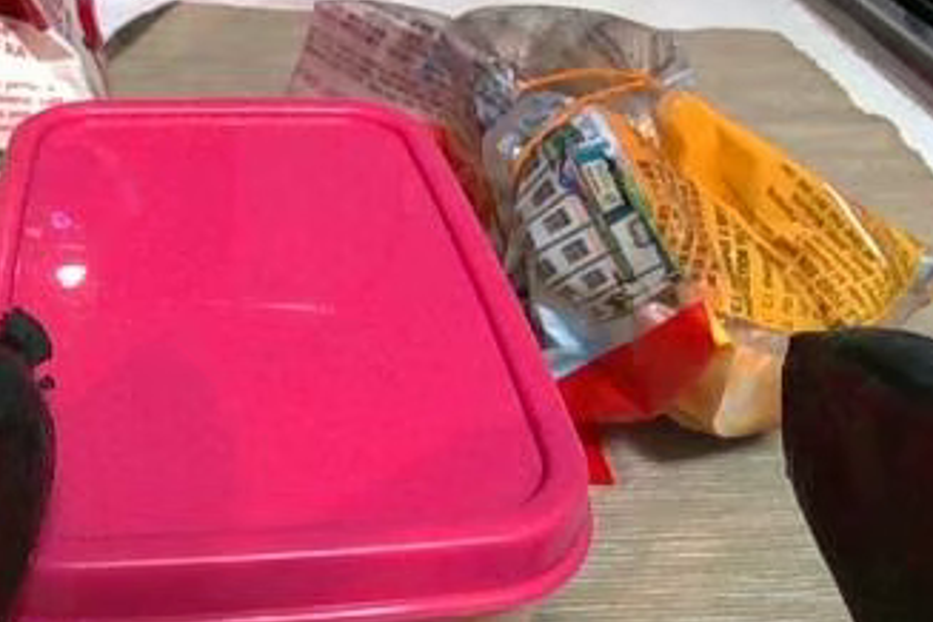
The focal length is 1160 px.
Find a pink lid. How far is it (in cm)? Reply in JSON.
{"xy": [309, 420], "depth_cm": 12.1}
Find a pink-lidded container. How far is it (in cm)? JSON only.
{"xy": [318, 515], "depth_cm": 11.0}
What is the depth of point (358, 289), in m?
0.142
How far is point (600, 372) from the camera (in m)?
0.199
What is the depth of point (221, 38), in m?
0.358
